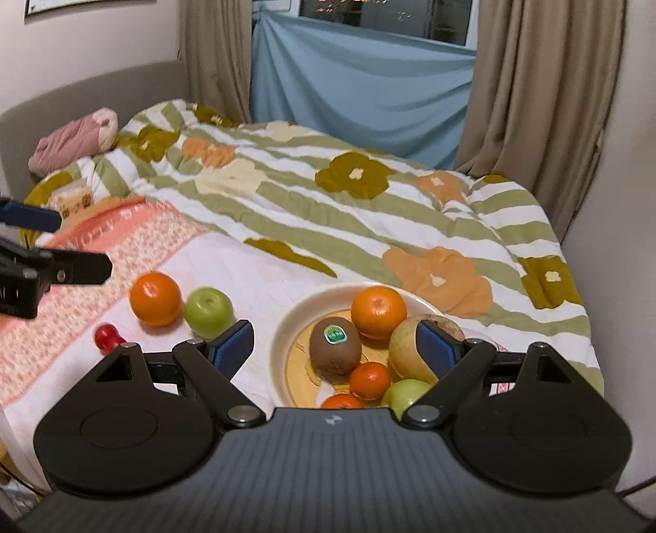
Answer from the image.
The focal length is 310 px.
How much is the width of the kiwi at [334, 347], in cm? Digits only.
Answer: 4.8
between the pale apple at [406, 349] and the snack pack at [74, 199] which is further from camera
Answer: snack pack
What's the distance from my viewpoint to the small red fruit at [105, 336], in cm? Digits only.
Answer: 24.9
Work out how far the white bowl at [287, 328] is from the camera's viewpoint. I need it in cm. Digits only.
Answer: 30.0
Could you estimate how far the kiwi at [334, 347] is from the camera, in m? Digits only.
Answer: 0.264
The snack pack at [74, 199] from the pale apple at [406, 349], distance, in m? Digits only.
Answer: 0.989
